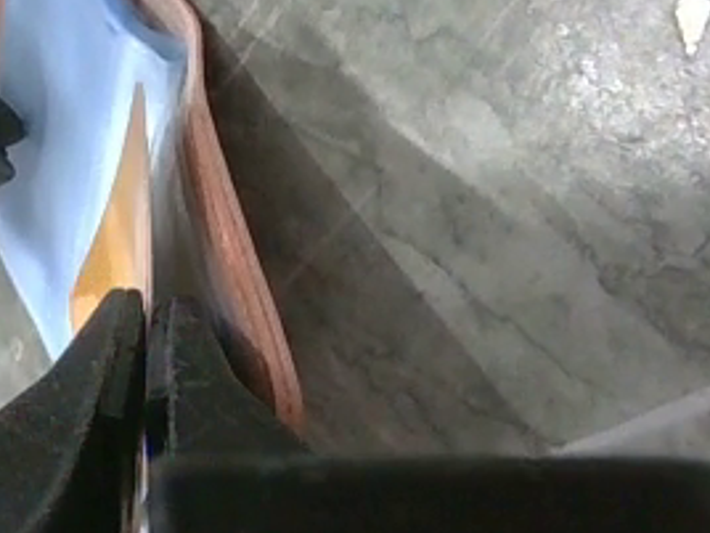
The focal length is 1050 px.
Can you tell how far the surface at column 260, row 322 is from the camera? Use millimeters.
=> 149 mm.
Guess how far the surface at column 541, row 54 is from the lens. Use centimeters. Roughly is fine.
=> 12 cm.
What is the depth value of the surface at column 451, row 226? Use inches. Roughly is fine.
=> 6 in.
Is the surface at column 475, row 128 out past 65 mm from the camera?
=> Yes.
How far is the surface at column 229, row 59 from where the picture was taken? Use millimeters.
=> 172 mm.
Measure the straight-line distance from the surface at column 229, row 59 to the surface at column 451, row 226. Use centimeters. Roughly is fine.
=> 5 cm.
